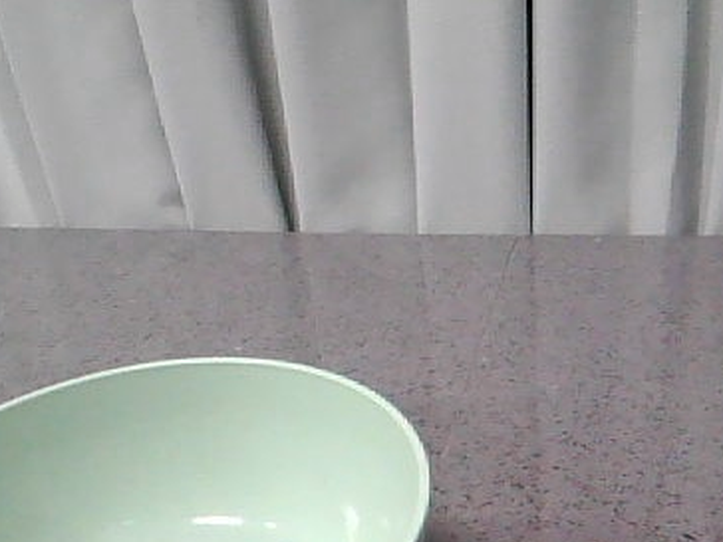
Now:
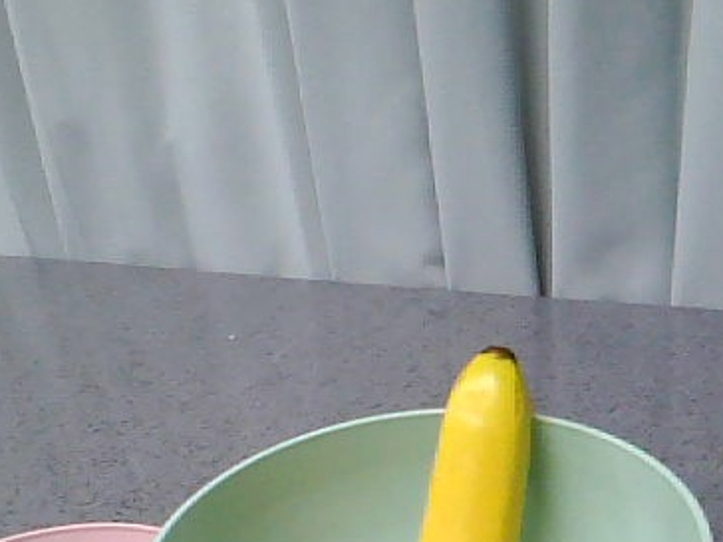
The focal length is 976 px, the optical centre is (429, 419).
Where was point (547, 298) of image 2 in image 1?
[295, 233]
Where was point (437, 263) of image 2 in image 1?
[176, 202]
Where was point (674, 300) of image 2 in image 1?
[421, 228]
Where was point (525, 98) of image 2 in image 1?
[247, 22]
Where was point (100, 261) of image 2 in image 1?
out of view
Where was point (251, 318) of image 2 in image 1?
out of view
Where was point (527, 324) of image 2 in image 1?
[275, 262]
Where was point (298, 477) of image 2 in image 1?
[2, 450]
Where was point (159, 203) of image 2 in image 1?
out of view
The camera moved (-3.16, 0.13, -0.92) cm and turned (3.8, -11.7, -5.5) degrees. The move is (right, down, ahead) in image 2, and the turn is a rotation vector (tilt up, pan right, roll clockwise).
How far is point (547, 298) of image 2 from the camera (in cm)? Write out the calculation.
Match in image 1: (295, 233)
Lens distortion: small
Corrected for the turn = (295, 233) rotated by (-3.8, 11.7, 5.5) degrees = (510, 298)
Parallax in x = 510 - 547 = -37 px
Pixels from centre = 510 - 429 = 81 px
Depth = (focal length · move right - pixels from centre · move ahead) / parallax = (976 · (-3.16) - 81 · (-0.92)) / (-37) = (-3084.16 - (-74.52)) / (-37) = -3009.64 / (-37) = 81.3 cm
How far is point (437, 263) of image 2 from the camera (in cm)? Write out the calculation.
Match in image 1: (176, 202)
Lens distortion: small
Corrected for the turn = (176, 202) rotated by (-3.8, 11.7, 5.5) degrees = (400, 262)
Parallax in x = 400 - 437 = -37 px
Pixels from centre = 400 - 429 = -29 px
Depth = (focal length · move right - pixels from centre · move ahead) / parallax = (976 · (-3.16) - (-29) · (-0.92)) / (-37) = (-3084.16 - 26.68) / (-37) = -3110.84 / (-37) = 84.1 cm
